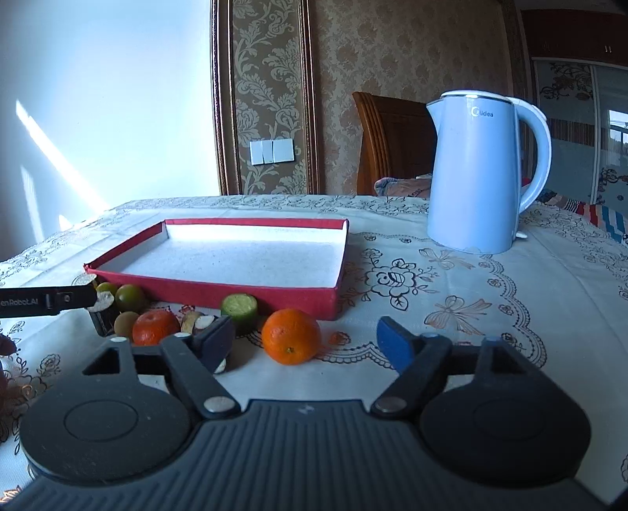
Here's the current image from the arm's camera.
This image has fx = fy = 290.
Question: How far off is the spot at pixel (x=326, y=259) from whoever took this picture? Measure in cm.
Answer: 37.1cm

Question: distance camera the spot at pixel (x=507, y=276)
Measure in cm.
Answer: 29.6cm

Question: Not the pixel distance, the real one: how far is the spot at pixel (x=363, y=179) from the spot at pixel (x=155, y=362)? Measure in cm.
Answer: 131.0cm

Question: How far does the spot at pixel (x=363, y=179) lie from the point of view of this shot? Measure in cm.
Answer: 129.9cm

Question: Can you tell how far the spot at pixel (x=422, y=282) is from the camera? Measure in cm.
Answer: 30.6cm

